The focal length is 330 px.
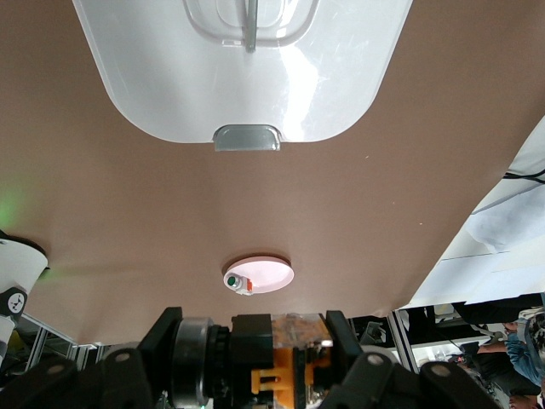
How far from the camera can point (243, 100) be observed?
0.283 m

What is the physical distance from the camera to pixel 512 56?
0.447 meters

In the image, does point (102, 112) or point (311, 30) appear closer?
point (311, 30)

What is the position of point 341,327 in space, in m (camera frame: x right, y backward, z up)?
(0.027, -0.137, -0.050)

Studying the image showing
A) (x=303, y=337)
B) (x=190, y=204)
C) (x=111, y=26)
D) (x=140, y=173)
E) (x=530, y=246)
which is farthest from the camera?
(x=530, y=246)

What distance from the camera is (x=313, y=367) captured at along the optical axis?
126mm

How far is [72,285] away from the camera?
82.3 cm

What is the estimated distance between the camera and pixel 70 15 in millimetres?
353

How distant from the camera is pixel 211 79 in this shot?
0.869ft

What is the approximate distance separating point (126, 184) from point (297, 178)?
0.297m

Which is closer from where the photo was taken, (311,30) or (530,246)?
(311,30)

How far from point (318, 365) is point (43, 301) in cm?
99.9

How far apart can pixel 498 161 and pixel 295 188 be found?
388 millimetres

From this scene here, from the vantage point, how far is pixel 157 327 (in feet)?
0.441

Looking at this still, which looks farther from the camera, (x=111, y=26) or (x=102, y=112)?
(x=102, y=112)

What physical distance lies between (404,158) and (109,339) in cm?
114.0

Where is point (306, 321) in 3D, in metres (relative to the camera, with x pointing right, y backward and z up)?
(0.014, -0.145, -0.050)

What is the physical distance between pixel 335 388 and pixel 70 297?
0.988m

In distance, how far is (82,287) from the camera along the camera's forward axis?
0.836 meters

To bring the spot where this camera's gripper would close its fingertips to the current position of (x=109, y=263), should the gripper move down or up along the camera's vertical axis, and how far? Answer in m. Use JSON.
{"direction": "down", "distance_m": 0.066}

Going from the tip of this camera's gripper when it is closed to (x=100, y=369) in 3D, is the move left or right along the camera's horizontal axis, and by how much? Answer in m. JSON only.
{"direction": "left", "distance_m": 0.048}

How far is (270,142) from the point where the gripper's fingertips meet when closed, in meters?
0.197

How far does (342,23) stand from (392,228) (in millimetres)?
601

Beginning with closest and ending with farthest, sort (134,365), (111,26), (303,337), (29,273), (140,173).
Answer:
(134,365), (303,337), (111,26), (140,173), (29,273)

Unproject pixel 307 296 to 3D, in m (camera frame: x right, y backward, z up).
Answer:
(0.102, -1.036, -0.278)

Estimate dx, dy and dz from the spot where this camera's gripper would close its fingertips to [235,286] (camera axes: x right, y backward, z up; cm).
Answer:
(-9.4, -70.5, -14.4)

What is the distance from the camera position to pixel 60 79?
40.5 cm
